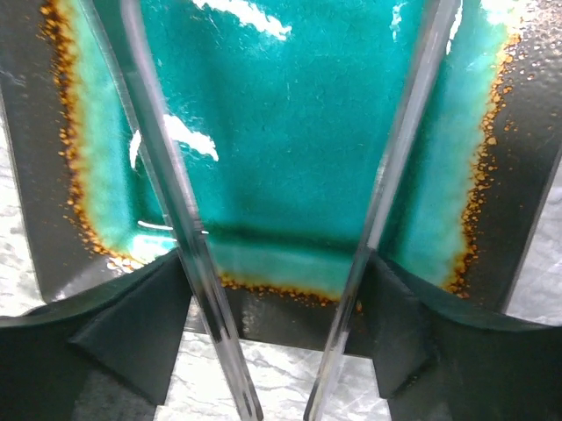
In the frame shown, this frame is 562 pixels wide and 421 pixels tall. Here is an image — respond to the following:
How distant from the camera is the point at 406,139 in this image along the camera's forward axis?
0.133m

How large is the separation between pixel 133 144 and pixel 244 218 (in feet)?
0.188

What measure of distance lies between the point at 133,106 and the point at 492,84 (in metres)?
0.135

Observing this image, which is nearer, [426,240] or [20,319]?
[20,319]

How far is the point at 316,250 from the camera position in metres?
0.154

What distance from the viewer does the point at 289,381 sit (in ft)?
0.654

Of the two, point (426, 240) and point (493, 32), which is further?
point (426, 240)

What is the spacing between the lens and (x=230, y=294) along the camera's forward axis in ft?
0.523

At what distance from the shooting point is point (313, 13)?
0.123 meters

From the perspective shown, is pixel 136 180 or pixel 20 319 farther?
pixel 136 180

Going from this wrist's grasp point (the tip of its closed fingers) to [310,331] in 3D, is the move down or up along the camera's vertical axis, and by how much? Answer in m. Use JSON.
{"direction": "down", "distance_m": 0.038}

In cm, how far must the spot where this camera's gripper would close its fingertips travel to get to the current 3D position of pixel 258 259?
1.2

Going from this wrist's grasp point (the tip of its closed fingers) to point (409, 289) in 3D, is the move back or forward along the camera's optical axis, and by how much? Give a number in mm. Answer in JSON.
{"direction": "back", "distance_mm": 56}

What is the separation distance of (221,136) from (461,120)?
0.093 metres

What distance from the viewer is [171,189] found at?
15.1 centimetres

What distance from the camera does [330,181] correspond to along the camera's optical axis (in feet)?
0.472

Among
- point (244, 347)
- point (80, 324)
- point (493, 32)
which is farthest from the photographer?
point (244, 347)

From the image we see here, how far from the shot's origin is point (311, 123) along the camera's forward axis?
137 millimetres

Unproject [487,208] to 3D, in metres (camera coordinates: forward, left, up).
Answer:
(0.130, -0.076, 0.000)

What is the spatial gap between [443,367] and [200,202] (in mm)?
117

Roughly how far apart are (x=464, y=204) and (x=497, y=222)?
1.3cm

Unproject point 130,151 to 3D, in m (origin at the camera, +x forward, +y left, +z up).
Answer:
(0.149, 0.068, 0.025)

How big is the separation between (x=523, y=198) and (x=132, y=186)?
6.23 inches

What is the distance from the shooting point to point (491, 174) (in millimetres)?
127

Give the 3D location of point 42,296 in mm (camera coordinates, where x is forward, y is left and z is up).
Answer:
(164, 117, -42)

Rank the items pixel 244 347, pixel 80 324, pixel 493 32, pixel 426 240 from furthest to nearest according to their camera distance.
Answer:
pixel 244 347 > pixel 426 240 > pixel 493 32 > pixel 80 324

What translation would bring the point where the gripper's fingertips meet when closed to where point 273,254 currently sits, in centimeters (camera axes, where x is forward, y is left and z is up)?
(0.7, 0.1, -0.2)
